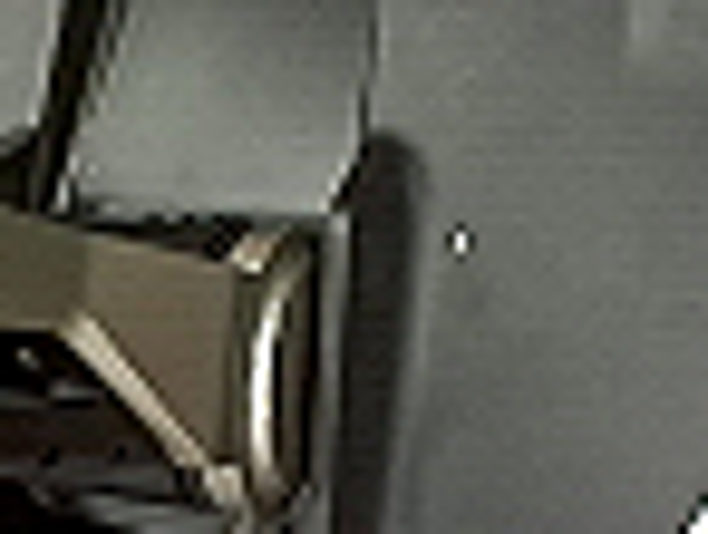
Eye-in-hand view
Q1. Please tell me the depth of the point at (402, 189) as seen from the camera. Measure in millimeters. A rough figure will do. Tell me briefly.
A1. The point at (402, 189) sits 423 millimetres from the camera.

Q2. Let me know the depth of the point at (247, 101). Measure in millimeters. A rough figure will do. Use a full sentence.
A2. The camera sees the point at (247, 101) at a depth of 480 millimetres.

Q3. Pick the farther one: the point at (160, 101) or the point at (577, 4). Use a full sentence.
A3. As for the point at (160, 101) and the point at (577, 4), the farther away is the point at (160, 101).

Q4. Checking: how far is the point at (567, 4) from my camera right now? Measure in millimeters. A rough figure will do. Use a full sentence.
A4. The distance between the lens and the point at (567, 4) is 417 millimetres.

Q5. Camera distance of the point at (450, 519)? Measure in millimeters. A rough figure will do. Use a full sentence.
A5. Measured from the camera, the point at (450, 519) is 396 millimetres away.

